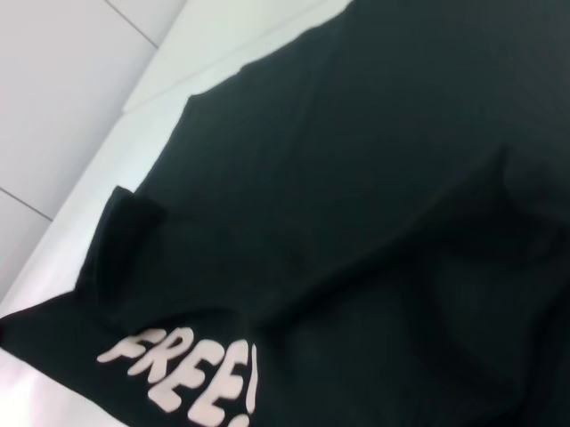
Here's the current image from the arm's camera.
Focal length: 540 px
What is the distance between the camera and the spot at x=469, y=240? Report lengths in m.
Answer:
Approximately 0.280 m.
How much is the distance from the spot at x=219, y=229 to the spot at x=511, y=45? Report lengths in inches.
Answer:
My estimate is 10.6 in.
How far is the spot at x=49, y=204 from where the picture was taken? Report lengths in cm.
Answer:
Looks like 93.9 cm.
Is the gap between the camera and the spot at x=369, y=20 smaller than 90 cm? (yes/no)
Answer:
yes
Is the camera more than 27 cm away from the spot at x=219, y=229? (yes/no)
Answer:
yes
